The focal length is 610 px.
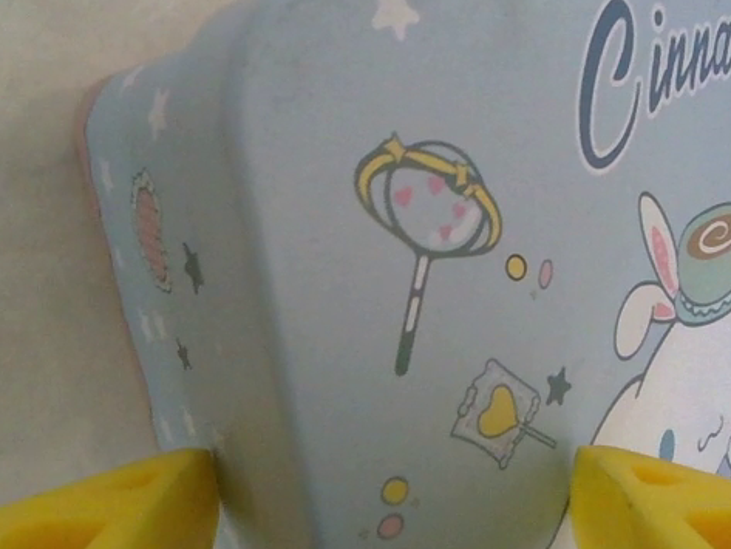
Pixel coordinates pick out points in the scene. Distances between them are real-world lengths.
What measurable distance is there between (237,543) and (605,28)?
0.09 meters

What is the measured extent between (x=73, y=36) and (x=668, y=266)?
113mm

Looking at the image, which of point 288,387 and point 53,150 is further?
point 53,150

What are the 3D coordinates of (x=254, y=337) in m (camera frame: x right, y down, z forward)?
(-0.012, 0.007, 0.067)

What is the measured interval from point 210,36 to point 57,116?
61 millimetres

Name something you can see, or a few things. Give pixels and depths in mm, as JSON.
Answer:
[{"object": "tin box", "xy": [520, 186], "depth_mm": 79}]

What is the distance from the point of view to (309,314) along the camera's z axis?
65 millimetres

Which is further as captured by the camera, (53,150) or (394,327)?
(53,150)

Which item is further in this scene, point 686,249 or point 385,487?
point 686,249

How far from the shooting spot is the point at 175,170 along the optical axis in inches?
2.88

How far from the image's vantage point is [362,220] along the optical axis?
0.218ft

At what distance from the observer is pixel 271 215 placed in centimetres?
6.1

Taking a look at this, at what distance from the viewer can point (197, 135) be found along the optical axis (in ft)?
0.21

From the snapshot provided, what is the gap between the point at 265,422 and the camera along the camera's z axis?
72 millimetres

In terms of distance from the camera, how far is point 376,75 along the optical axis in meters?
0.06

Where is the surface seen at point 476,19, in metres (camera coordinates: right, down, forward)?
(0.013, -0.030, 0.069)

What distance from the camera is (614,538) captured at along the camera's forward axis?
78mm

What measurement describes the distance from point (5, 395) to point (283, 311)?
0.249 ft
